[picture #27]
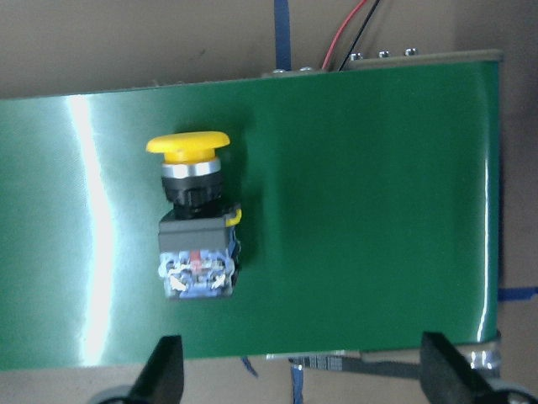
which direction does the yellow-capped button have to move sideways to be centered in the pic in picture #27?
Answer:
right
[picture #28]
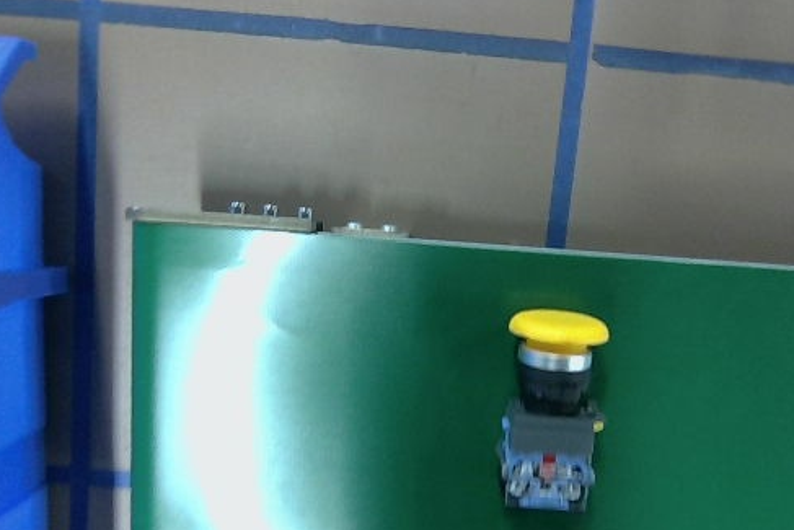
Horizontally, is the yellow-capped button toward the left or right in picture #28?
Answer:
right
